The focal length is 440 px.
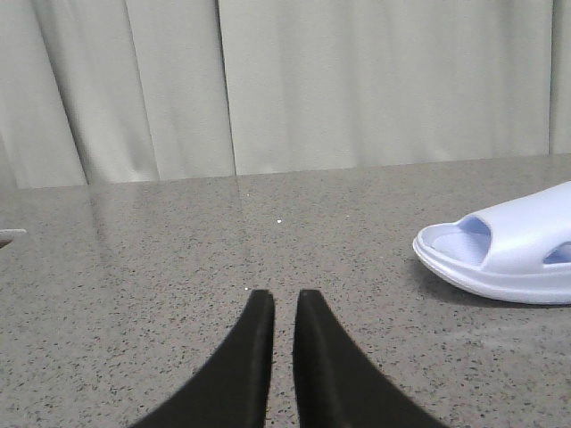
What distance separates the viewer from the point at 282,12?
57.5 cm

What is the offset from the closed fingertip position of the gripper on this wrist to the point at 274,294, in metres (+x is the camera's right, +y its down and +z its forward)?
(-0.008, 0.041, 0.213)

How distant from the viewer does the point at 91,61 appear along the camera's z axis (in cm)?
62.9

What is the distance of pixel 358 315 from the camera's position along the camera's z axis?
0.969 feet

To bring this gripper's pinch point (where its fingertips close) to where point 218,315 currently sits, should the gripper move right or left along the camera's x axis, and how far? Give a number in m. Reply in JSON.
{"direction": "left", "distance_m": 0.048}

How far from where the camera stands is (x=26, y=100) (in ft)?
2.132

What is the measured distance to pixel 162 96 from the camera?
623 mm

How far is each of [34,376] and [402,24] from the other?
0.546m

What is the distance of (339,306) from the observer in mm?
307

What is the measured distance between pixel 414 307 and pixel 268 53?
0.411m

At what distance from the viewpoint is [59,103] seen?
2.143 ft

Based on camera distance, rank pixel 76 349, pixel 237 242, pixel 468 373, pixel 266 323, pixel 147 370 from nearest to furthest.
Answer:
pixel 266 323 < pixel 468 373 < pixel 147 370 < pixel 76 349 < pixel 237 242

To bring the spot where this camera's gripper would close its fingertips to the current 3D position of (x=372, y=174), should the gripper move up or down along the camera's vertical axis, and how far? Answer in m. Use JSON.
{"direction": "up", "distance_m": 0.063}

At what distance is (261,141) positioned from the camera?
24.97 inches

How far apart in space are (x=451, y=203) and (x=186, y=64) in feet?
1.280

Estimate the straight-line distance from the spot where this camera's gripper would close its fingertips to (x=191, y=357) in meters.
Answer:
0.177

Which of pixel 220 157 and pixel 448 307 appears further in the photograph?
pixel 220 157

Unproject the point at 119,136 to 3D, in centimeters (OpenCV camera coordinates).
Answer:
(-25.0, -8.9, 66.3)

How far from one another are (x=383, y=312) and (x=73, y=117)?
56.7cm

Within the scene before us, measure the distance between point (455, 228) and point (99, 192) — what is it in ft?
1.650

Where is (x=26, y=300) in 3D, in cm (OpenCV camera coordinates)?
(-20.9, 8.4, 35.8)

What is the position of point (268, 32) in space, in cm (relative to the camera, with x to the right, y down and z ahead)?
(-2.3, -21.6, 58.2)

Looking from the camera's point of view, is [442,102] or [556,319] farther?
[442,102]

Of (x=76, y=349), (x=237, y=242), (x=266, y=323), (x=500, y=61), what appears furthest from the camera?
(x=500, y=61)

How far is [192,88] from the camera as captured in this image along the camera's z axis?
2.020 feet

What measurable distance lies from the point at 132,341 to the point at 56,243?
9.17 inches
